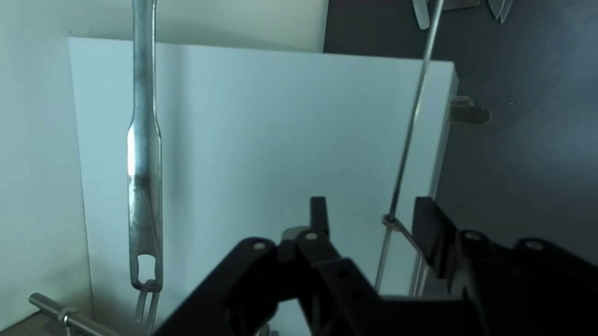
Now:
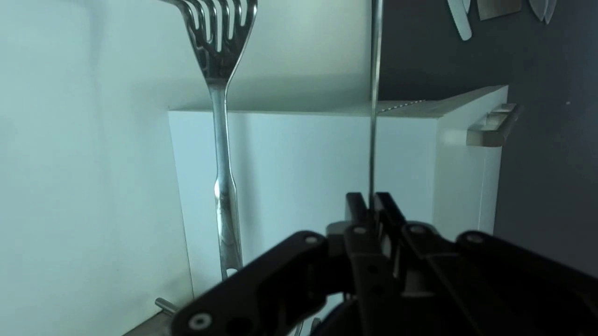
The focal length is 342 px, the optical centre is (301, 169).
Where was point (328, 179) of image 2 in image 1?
[292, 141]
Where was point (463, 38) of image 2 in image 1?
[421, 27]
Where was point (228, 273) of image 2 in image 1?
[140, 262]
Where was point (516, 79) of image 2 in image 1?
[468, 74]
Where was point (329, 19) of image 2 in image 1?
out of view
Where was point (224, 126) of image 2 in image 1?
[149, 42]
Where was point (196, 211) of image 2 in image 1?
[102, 178]
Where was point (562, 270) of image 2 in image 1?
on the gripper
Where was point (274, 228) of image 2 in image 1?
[210, 204]
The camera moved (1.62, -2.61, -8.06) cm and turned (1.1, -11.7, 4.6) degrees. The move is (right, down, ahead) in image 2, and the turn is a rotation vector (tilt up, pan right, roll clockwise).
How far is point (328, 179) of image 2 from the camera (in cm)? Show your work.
In image 1: (292, 141)
Lens distortion: small
Without the rotation = (292, 141) rotated by (-1.1, 11.7, -4.6) degrees = (360, 145)
Parallax in y = 145 − 179 = -34 px
Pixels from centre = 145 − 169 = -24 px
Depth = (focal length × move down − pixels from centre × move ahead) ÷ parallax = (342 × (-2.61) − (-24) × (-8.06)) ÷ (-34) = (-892.62 − 193.44) ÷ (-34) = -1086.06 ÷ (-34) = 31.9 cm
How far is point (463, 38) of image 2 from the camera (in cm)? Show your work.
In image 1: (421, 27)
Lens distortion: small
Without the rotation = (421, 27) rotated by (-1.1, 11.7, -4.6) degrees = (492, 8)
Parallax in y = 8 − 38 = -30 px
Pixels from centre = 8 − 169 = -161 px
Depth = (focal length × move down − pixels from centre × move ahead) ÷ parallax = (342 × (-2.61) − (-161) × (-8.06)) ÷ (-30) = (-892.62 − 1297.66) ÷ (-30) = -2190.28 ÷ (-30) = 73.0 cm
